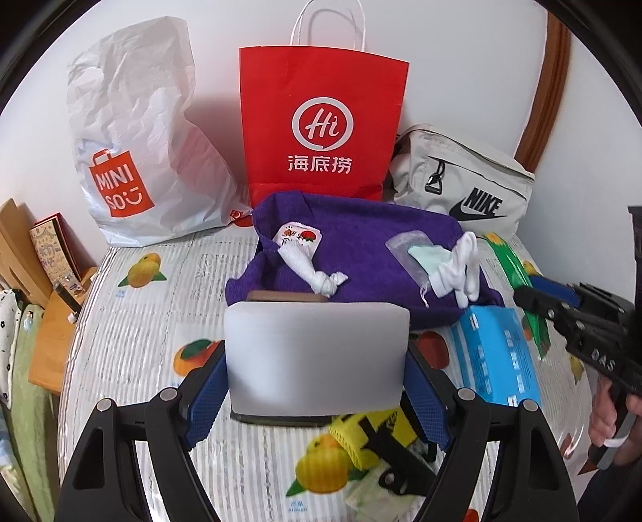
the fruit-print table cover at x=133, y=321 distance to camera	0.254 meters
dist the fruit-print table cover at x=133, y=321 to the white foam block at x=317, y=357	0.287 meters
straight-line distance the spot at pixel x=427, y=456 to the knotted white cloth at x=321, y=277	0.242 meters
measured distance the spot at pixel x=303, y=286 to the spot at pixel x=313, y=310	0.211 meters
the white foam block at x=317, y=357 z-depth	0.100 meters
depth at the spot at pixel x=518, y=315	0.315 meters
farther from viewpoint the knotted white cloth at x=321, y=277 vs the spot at pixel x=310, y=359	the knotted white cloth at x=321, y=277
